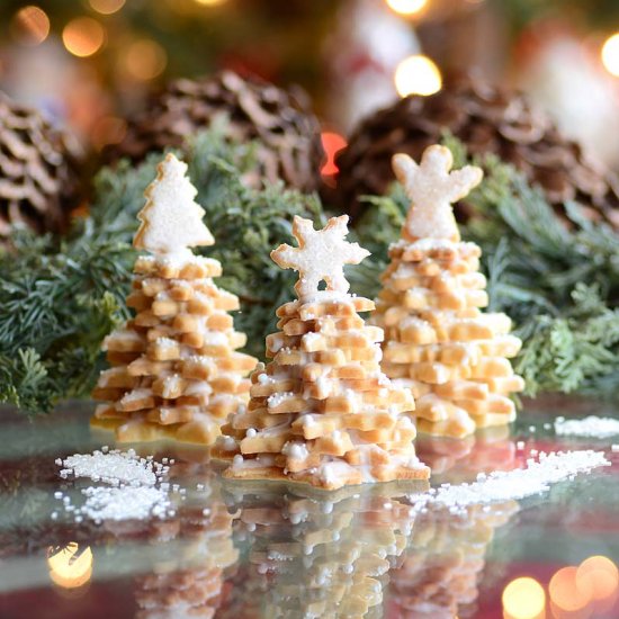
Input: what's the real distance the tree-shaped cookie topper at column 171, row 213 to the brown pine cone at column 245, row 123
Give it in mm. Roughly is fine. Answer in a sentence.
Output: The tree-shaped cookie topper at column 171, row 213 and the brown pine cone at column 245, row 123 sit about 176 mm from each other.
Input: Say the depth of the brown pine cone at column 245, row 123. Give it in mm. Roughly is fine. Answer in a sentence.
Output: The distance from the camera to the brown pine cone at column 245, row 123 is 731 mm.
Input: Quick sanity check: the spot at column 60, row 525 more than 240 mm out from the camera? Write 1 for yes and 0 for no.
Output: 1
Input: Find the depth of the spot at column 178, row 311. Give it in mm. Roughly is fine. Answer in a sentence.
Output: From the lens, the spot at column 178, row 311 is about 564 mm away.
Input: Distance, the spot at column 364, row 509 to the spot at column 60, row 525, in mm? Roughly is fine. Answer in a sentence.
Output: The actual distance between the spot at column 364, row 509 and the spot at column 60, row 525 is close to 88 mm.
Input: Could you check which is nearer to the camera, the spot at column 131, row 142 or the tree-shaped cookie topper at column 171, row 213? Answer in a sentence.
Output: Measured from the camera, the closer of the spot at column 131, row 142 and the tree-shaped cookie topper at column 171, row 213 is the tree-shaped cookie topper at column 171, row 213.
